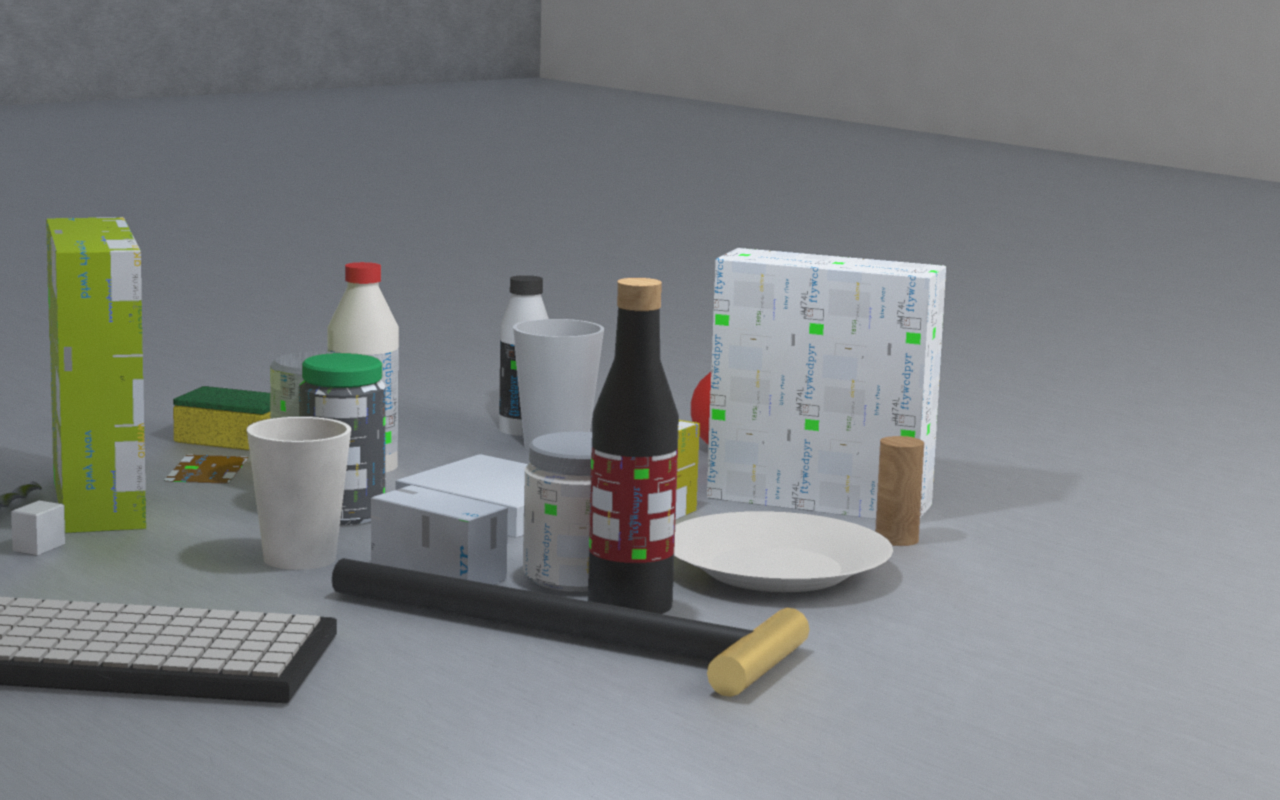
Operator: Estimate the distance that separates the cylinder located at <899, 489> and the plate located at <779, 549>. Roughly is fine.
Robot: 0.1 meters
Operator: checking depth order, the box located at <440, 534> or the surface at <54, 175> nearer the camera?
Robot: The box located at <440, 534>
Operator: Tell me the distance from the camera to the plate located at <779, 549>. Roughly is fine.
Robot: 1.8 meters
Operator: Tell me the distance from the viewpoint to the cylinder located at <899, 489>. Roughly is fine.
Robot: 1.8 meters
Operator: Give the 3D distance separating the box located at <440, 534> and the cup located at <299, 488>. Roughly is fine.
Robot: 0.1 meters
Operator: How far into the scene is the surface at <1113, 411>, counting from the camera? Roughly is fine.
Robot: 2.3 meters
